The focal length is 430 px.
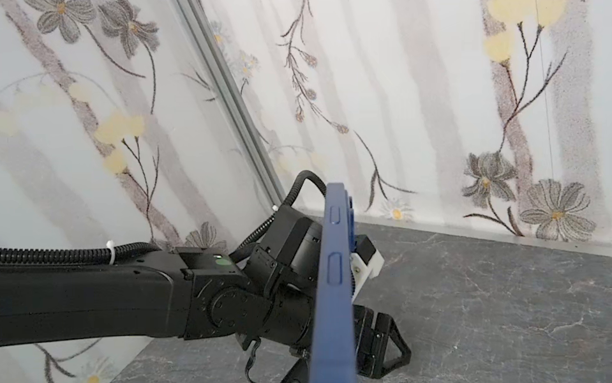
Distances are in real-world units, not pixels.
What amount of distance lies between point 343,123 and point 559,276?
1.381 feet

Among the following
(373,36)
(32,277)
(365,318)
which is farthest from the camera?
(373,36)

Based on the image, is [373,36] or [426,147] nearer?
[373,36]

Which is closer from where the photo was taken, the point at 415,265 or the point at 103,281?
the point at 103,281

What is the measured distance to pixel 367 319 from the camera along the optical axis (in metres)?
0.479

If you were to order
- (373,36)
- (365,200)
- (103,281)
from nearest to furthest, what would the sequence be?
(103,281), (373,36), (365,200)

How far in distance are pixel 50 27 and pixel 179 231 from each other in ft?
1.280

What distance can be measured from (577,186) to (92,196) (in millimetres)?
764

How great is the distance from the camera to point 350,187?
87.5 cm

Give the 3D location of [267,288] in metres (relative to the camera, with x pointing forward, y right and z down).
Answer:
(0.420, -0.035, 0.088)

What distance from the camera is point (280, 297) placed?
17.06 inches

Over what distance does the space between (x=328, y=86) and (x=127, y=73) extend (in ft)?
1.167

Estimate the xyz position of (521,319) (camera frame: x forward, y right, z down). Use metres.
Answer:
(0.526, 0.272, 0.151)

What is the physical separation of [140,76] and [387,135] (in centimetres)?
45.7

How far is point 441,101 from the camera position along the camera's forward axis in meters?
0.648

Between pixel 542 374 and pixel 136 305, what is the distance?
426 millimetres

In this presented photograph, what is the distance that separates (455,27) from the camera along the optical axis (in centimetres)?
57.7

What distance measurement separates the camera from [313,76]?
0.778 m

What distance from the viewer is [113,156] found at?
78.6cm

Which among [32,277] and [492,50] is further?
[492,50]

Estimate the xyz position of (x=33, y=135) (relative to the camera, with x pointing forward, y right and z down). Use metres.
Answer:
(0.699, -0.418, -0.081)

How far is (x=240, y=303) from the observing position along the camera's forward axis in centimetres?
39.6

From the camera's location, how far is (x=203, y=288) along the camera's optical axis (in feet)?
1.240
